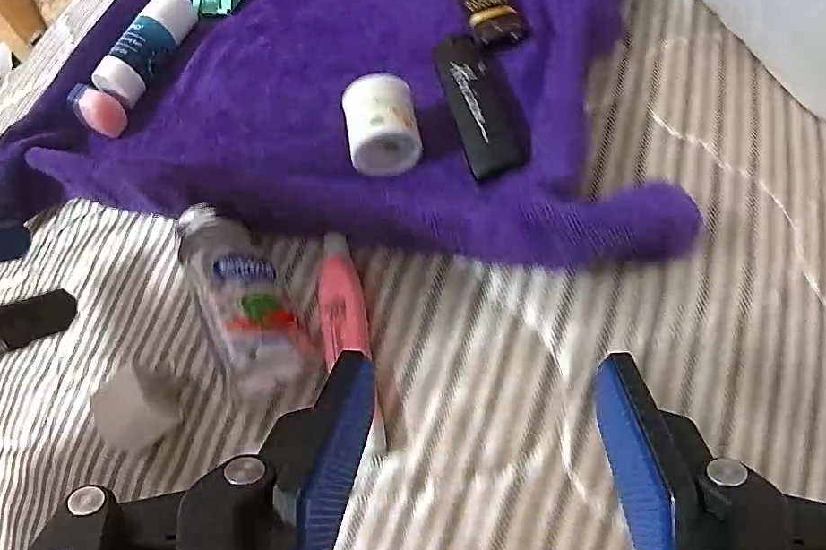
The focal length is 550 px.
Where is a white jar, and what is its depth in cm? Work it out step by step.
Location: (386, 147)
Edges: (374, 74), (390, 176)
Size in the image = √((390 - 374)² + (176 - 74)²) = 103 px
Physical size ≈ 4.3 cm
Distance from the camera = focal length · physical size / size in the image = 550 · 4.3 / 103 = 23.0 cm
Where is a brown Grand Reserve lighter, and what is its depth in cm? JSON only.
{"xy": [496, 21], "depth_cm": 25.2}
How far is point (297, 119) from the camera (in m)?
0.256
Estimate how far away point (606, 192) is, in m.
0.215
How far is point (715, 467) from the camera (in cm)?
7.6
